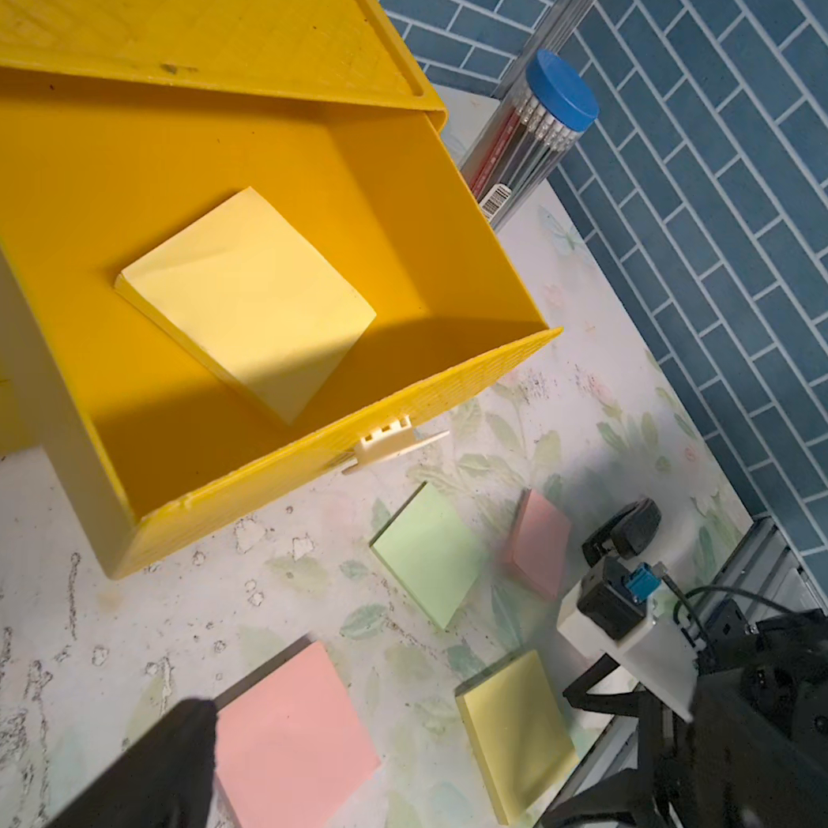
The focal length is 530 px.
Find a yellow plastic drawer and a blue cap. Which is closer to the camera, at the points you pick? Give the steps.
Yellow plastic drawer: pixel (82, 167), depth ~ 19.7 cm
Blue cap: pixel (556, 84), depth ~ 41.3 cm
Compare the depths: 19.7 < 41.3
Answer: yellow plastic drawer
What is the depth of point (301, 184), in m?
0.252
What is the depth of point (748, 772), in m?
0.075
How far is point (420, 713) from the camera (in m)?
0.352
